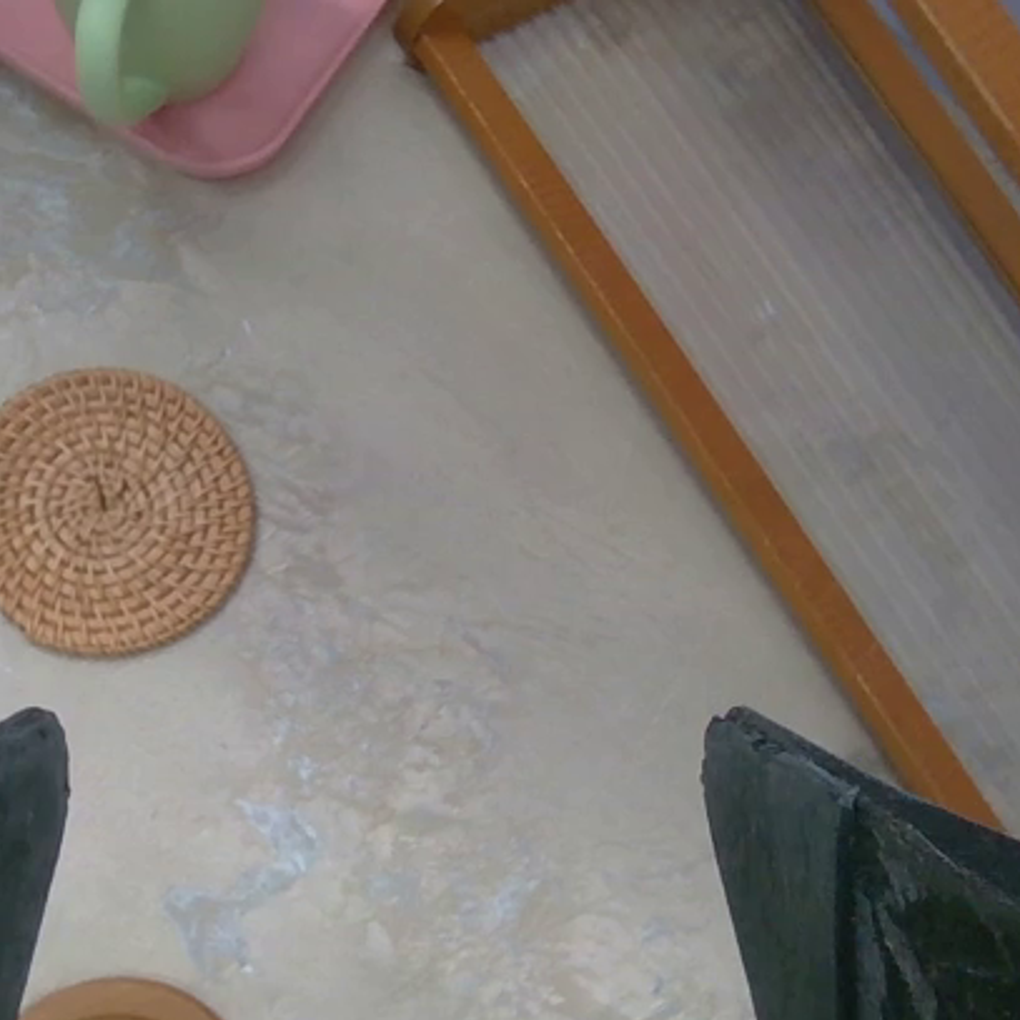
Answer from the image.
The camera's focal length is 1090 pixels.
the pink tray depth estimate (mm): 396
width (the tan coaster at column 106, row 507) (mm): 99
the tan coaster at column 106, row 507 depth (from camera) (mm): 367
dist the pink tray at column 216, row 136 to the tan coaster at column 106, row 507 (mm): 145
